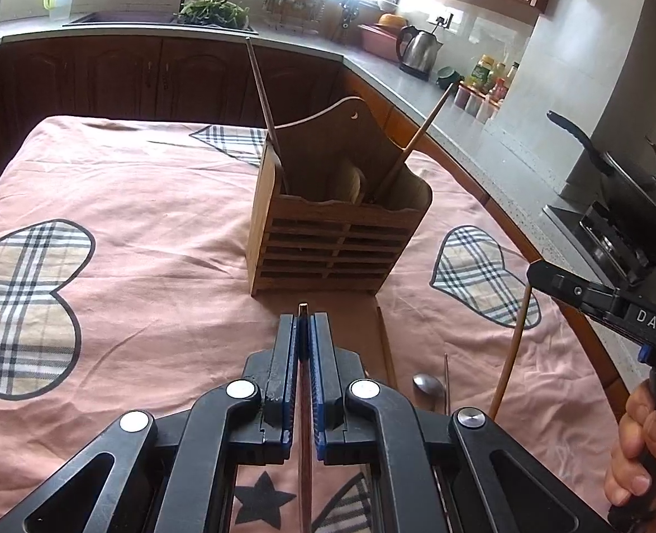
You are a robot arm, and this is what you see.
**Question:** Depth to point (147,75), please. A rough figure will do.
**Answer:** ~100 centimeters.

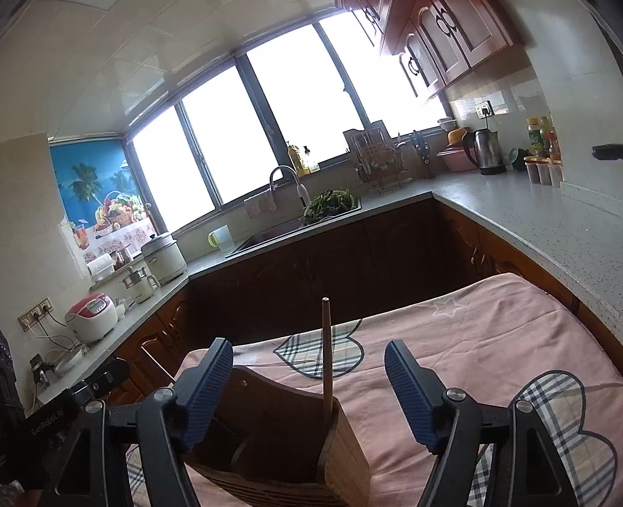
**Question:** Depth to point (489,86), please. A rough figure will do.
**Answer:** ~90 centimeters.

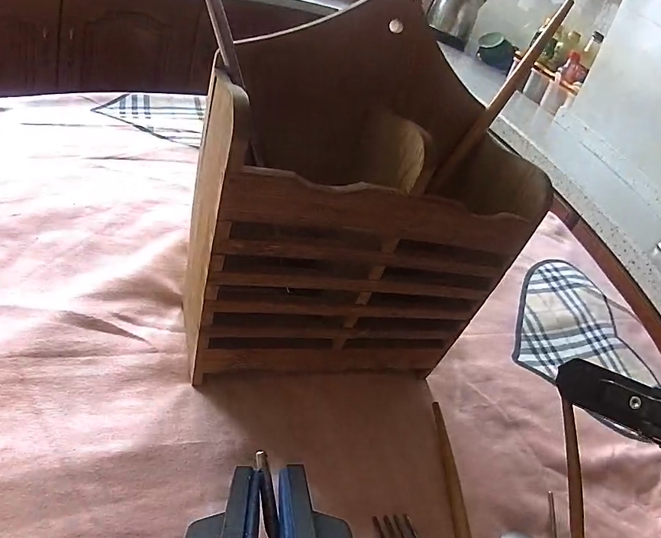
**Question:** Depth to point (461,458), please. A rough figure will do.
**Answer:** ~23 centimeters.

